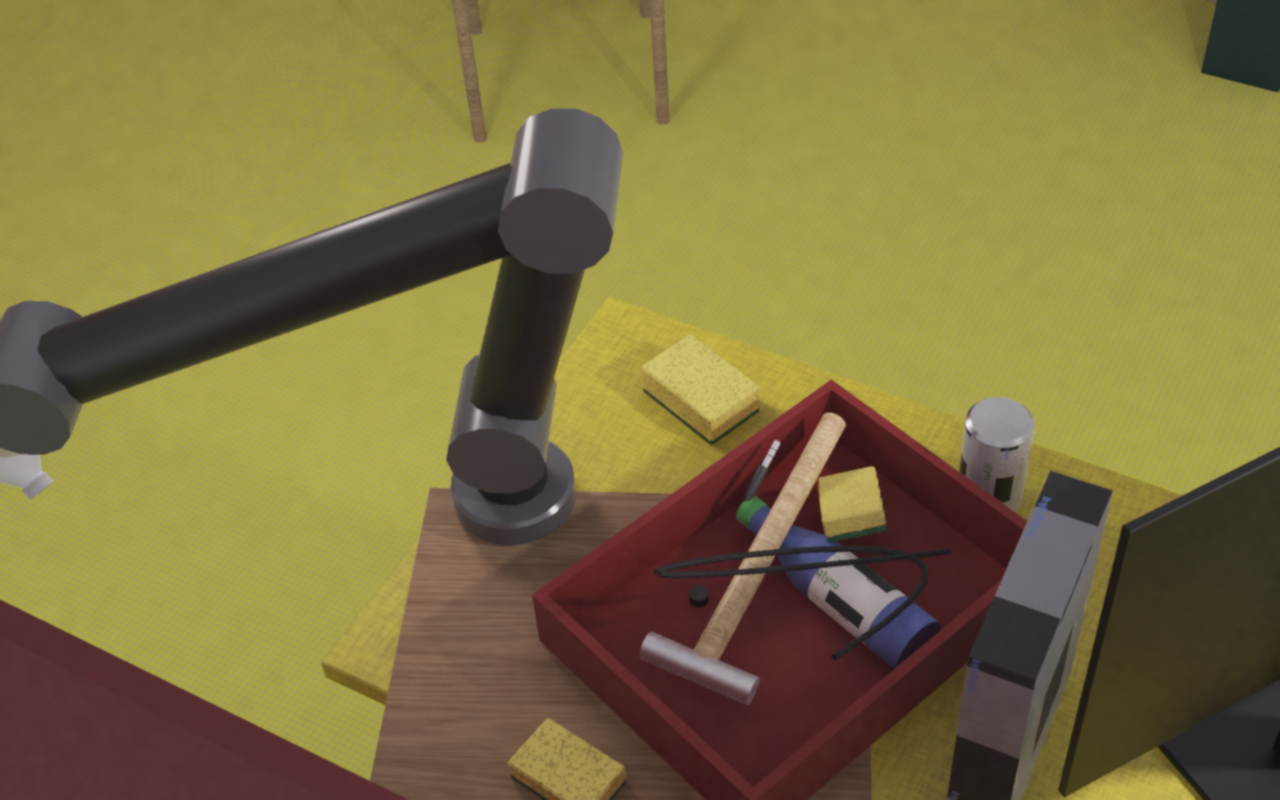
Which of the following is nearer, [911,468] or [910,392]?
[911,468]

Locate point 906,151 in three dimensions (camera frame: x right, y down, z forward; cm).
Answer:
(53.5, -49.9, 346.6)

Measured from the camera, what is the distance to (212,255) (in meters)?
3.365

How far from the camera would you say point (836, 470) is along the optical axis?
1800 millimetres

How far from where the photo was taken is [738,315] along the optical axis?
3.174 meters

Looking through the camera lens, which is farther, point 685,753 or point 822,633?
point 822,633

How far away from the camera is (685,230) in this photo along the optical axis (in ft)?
10.960

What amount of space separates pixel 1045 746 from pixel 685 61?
2394 mm

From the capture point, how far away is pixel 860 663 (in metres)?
1.637

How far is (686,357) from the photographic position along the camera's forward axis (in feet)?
6.143

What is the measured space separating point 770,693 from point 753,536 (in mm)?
187

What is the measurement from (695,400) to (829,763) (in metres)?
0.451

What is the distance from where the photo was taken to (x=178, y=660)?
271.8 cm

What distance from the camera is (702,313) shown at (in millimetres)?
3183

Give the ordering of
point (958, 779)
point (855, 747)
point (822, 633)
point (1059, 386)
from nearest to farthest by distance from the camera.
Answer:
point (958, 779) → point (855, 747) → point (822, 633) → point (1059, 386)

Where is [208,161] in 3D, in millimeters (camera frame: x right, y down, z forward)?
(-891, -492, 3564)

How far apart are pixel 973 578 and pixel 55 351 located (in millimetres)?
892
